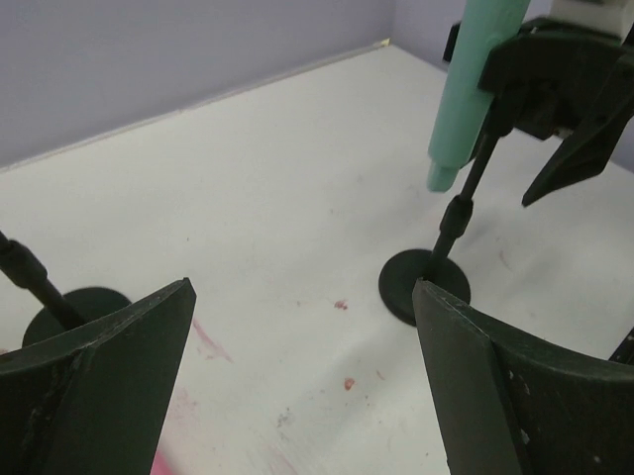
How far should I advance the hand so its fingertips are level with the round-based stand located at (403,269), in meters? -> Along the gripper's pointing direction, the round-based stand located at (403,269) lies ahead of the fingertips by 0.197 m.
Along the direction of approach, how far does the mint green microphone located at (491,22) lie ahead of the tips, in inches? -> In the gripper's forward direction, the gap from the tips to the mint green microphone located at (491,22) measures 6.3 in.
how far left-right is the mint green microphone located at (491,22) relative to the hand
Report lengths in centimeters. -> The sideways correction needed to align the end effector with the mint green microphone located at (491,22) is 10.6 cm right.
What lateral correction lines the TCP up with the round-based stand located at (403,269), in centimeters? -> To be in line with the round-based stand located at (403,269), the fingertips should slide 10.9 cm right.
